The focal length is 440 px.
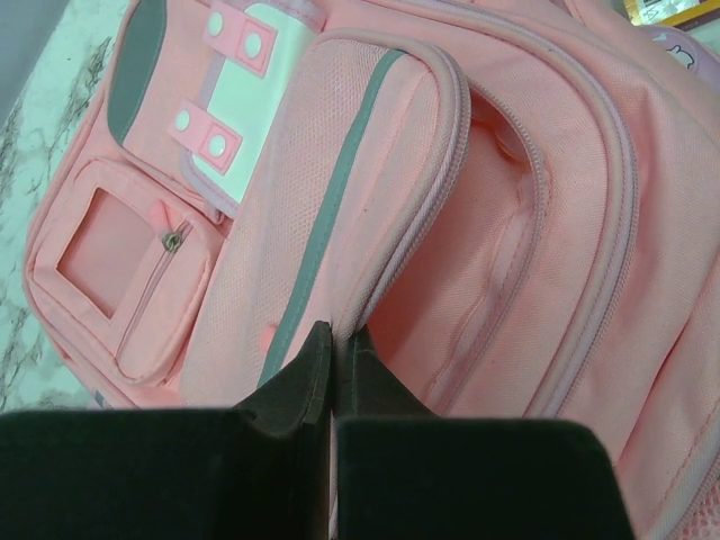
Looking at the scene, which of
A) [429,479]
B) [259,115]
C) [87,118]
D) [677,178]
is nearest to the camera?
[429,479]

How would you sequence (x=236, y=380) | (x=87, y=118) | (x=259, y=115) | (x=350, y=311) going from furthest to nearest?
(x=87, y=118) > (x=259, y=115) > (x=236, y=380) > (x=350, y=311)

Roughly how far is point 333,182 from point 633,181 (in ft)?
0.333

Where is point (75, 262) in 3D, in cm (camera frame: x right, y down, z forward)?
(-20.4, -0.9, 31.0)

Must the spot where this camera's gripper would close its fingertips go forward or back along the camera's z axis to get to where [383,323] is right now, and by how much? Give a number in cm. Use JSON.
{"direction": "forward", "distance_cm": 2.4}

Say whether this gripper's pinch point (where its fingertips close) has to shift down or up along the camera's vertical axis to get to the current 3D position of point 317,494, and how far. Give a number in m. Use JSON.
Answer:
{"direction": "down", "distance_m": 0.018}

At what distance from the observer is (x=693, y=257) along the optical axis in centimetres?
14.5

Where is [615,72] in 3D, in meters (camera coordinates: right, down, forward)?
(0.092, -0.073, 0.158)

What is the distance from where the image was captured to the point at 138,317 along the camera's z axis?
274 millimetres

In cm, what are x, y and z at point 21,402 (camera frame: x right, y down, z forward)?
(-35.4, 13.1, 45.2)

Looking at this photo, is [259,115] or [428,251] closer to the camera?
[428,251]

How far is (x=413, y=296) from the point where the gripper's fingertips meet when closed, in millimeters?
37

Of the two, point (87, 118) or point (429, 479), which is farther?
point (87, 118)

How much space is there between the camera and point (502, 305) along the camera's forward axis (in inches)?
6.21

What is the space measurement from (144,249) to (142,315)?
4.3 centimetres

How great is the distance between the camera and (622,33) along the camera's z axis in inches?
7.12

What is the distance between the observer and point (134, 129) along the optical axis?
0.968 feet

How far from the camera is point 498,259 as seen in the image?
0.542 ft

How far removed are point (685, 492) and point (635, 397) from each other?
0.110ft

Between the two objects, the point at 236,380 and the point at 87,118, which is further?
the point at 87,118

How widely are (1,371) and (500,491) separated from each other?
59.3 cm

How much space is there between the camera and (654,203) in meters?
0.149

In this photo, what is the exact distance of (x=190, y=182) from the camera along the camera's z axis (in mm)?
266

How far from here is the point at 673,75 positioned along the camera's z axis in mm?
167

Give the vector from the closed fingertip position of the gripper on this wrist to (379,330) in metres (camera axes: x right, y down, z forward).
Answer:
(0.013, 0.003, 0.025)

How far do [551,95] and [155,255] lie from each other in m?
0.234
